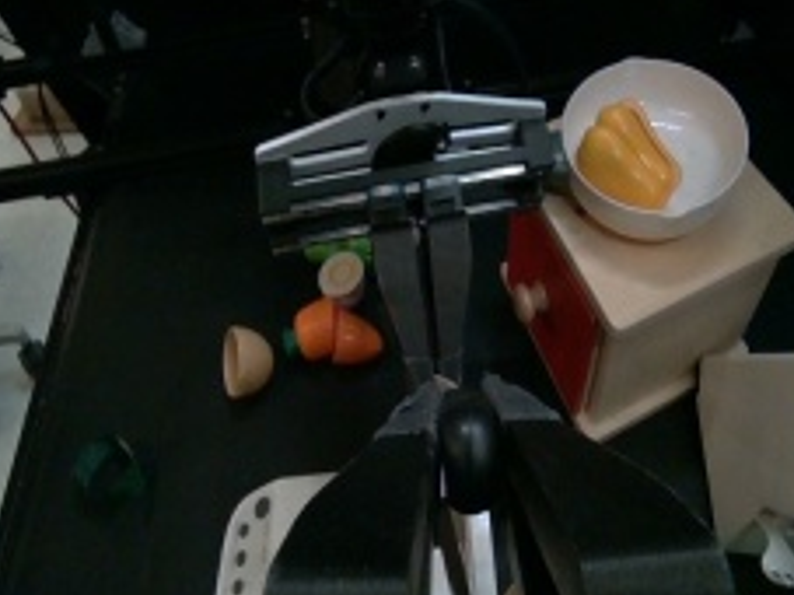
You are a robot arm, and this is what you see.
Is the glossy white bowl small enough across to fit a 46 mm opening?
No

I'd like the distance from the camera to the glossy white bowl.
About 369 mm

